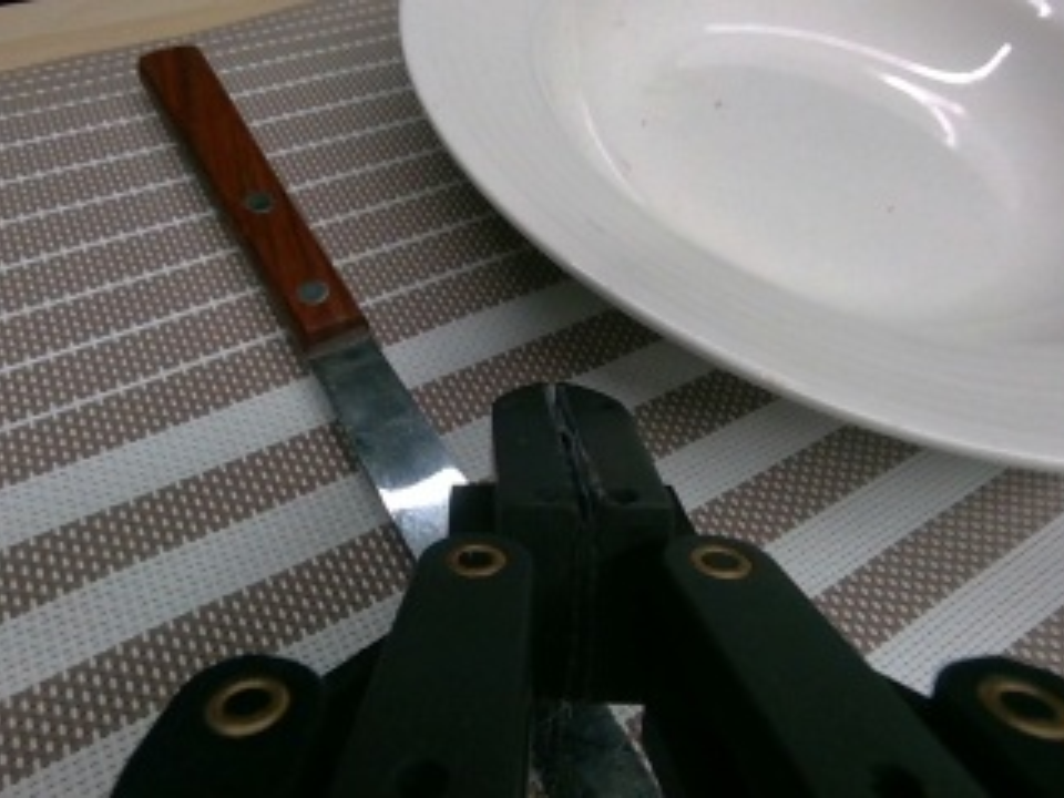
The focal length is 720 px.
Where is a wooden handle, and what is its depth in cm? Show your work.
Pixel: (304, 284)
Opposite edges: (225, 211), (276, 180)
Apparent size = √((276 − 225)² + (211 − 180)²) = 60 px
Actual size ≈ 1.2 cm
Depth = focal length × actual size / apparent size = 720 × 1.2 / 60 = 14.4 cm
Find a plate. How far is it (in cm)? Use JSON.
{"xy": [862, 187], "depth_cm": 17.2}
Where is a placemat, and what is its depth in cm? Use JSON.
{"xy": [84, 520], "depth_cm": 11.5}
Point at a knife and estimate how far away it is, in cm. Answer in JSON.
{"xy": [397, 447], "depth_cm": 12.3}
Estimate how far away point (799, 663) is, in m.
0.06
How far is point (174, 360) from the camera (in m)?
0.13
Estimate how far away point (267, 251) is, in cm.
13.8
